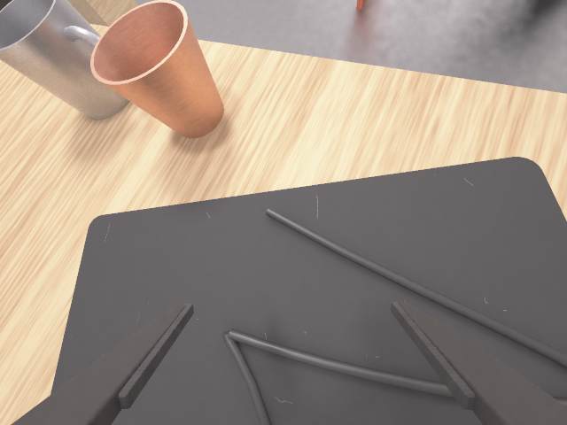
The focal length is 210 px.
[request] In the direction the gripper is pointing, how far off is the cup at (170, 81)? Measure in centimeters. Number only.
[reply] 9.7
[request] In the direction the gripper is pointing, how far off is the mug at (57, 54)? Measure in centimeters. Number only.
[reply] 14.7
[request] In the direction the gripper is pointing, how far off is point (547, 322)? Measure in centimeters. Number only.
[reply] 4.0
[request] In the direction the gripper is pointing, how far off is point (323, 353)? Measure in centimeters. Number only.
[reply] 5.1
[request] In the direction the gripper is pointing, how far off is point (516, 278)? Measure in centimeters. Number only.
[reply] 5.3
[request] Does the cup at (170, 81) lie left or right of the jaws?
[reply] left
